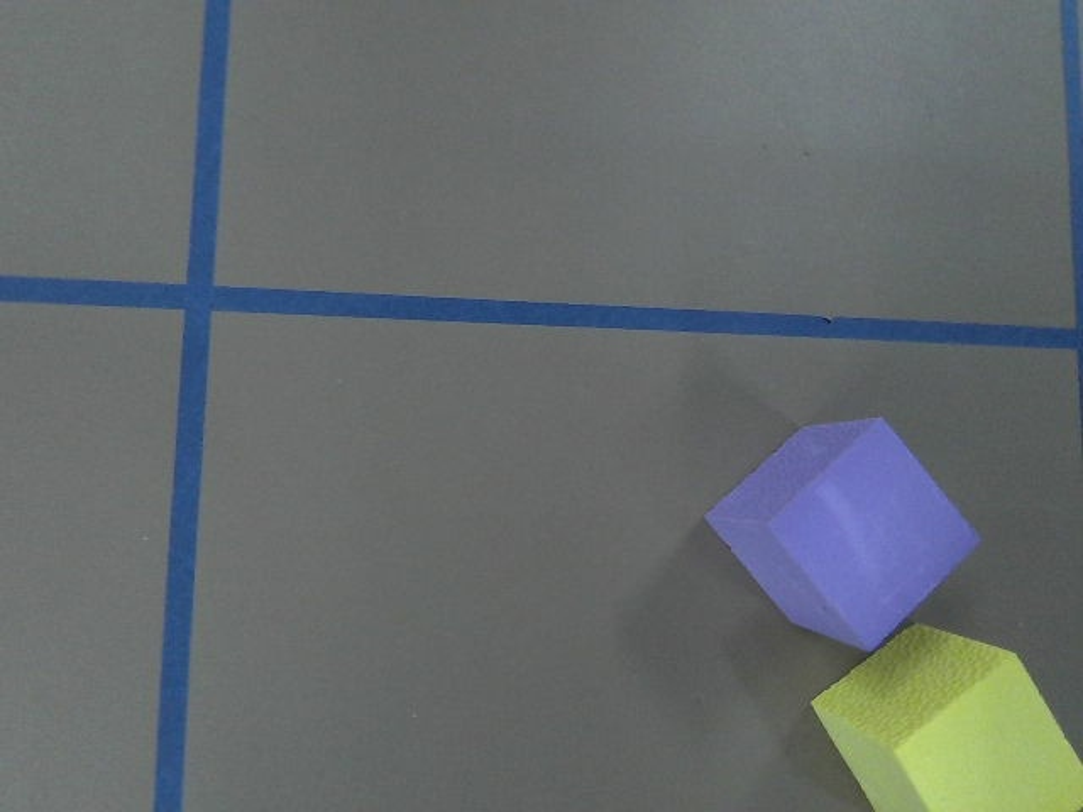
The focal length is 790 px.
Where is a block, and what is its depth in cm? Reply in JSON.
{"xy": [843, 528], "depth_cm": 28.0}
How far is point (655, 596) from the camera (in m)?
0.327
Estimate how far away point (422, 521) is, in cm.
31.5
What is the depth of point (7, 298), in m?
0.297
